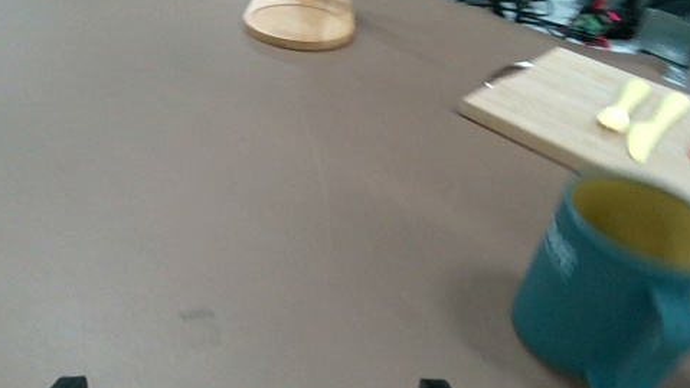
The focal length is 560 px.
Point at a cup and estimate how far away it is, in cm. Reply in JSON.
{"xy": [615, 281], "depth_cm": 27.7}
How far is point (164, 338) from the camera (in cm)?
32.0
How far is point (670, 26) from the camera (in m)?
0.751
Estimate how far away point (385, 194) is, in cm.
44.9
